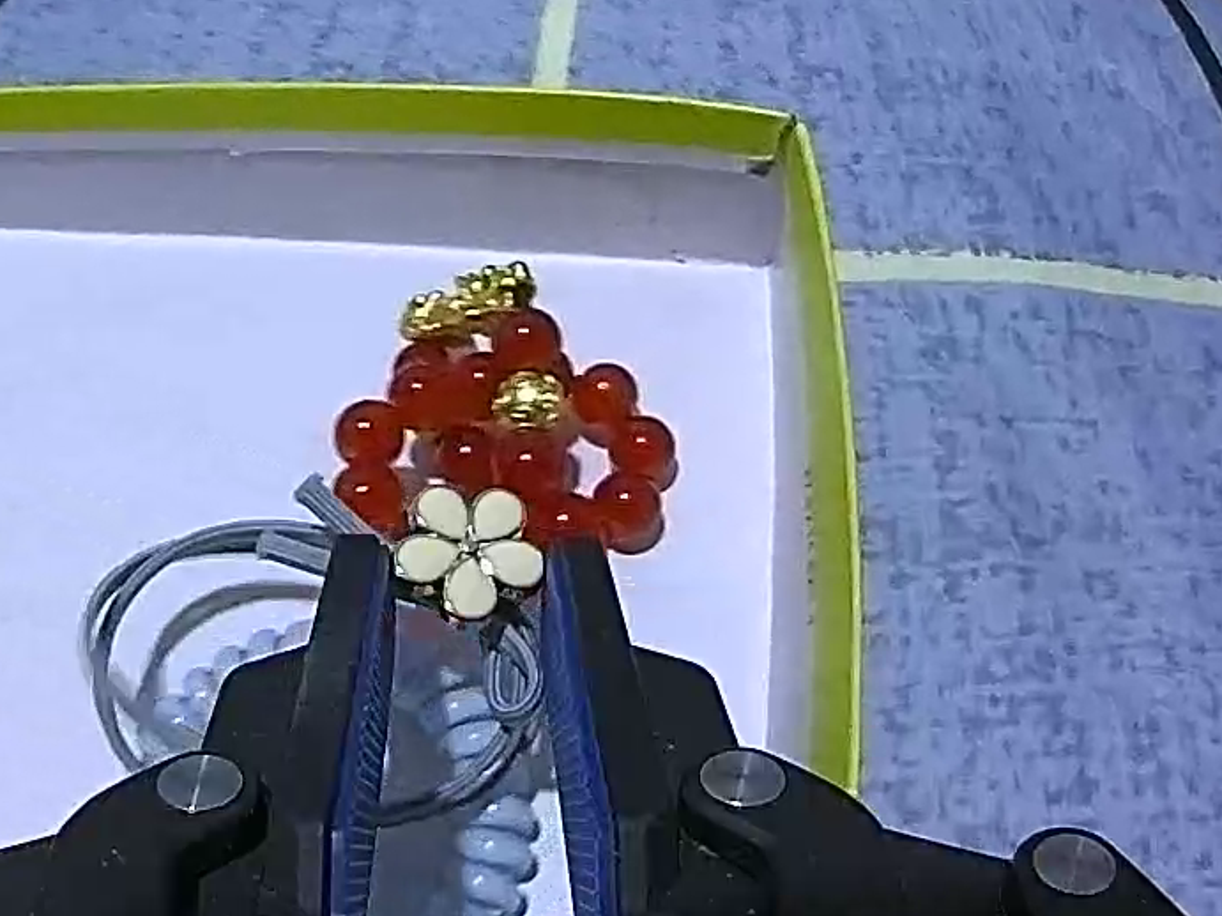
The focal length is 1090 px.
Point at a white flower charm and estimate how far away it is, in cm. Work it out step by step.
Location: (460, 552)
Edge pixels: (464, 620), (475, 498)
Apparent size = √((475 − 464)² + (620 − 498)²) = 122 px
Real size ≈ 1.5 cm
Depth = focal length × real size / apparent size = 1090 × 1.5 / 122 = 13.4 cm
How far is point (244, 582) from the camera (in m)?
0.15
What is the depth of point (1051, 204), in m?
0.19
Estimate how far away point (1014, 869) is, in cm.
6.5
